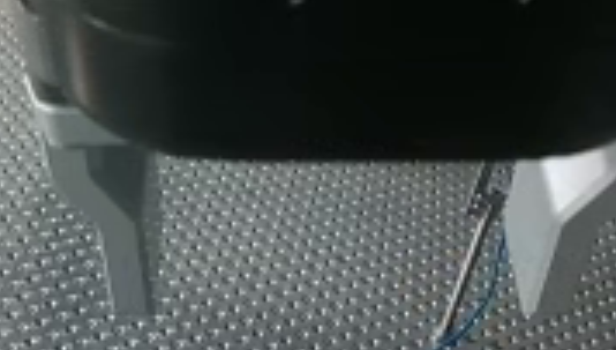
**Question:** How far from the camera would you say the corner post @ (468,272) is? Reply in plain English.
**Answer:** It's 724 millimeters away.

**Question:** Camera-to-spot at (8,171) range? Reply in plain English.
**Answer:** Approximately 811 millimeters.

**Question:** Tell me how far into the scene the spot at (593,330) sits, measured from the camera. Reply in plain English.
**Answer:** It's about 791 millimeters away.

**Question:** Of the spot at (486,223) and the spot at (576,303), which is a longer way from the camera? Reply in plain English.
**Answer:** I'd go with the spot at (576,303).

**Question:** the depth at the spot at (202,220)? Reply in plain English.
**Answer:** Depth: 811 millimeters.

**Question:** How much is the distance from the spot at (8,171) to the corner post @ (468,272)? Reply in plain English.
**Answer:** It's about 361 millimeters.

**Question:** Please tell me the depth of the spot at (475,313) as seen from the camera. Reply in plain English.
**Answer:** Roughly 774 millimeters from the viewpoint.

